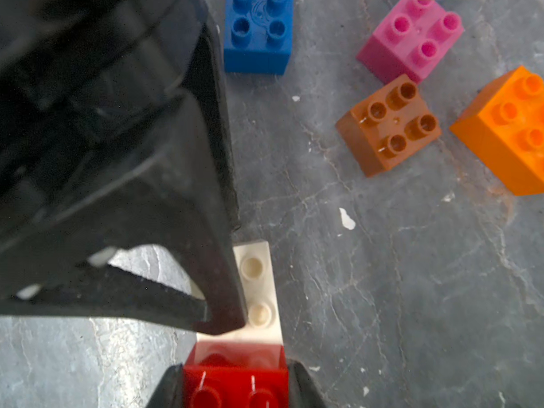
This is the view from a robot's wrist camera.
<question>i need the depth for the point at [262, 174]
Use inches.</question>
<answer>6.1 inches or so.</answer>
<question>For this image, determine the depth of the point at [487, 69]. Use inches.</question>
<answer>Around 7.0 inches.</answer>
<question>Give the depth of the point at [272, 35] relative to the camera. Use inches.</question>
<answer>The depth is 5.4 inches.</answer>
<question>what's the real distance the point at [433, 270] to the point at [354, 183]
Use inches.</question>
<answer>I'd say 2.3 inches.</answer>
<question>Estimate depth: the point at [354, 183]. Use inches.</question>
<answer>It's about 6.3 inches away.</answer>
